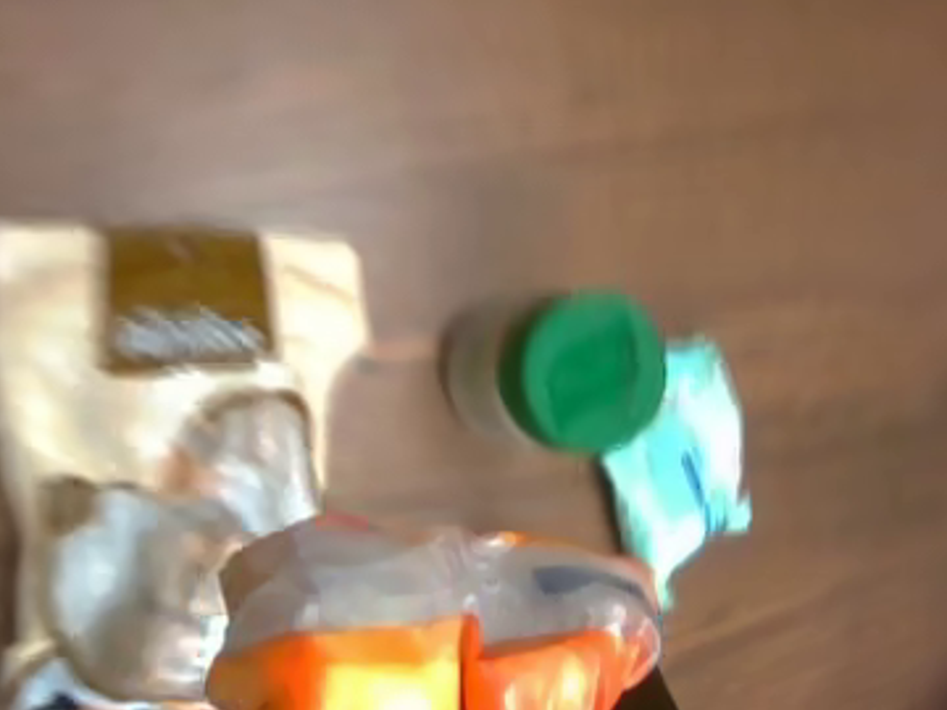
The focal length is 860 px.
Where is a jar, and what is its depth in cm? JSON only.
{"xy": [553, 369], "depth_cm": 33.4}
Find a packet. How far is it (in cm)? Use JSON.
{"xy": [167, 335], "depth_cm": 33.8}
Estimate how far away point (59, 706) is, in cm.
32.8
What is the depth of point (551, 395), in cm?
33.3
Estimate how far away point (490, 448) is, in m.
0.42
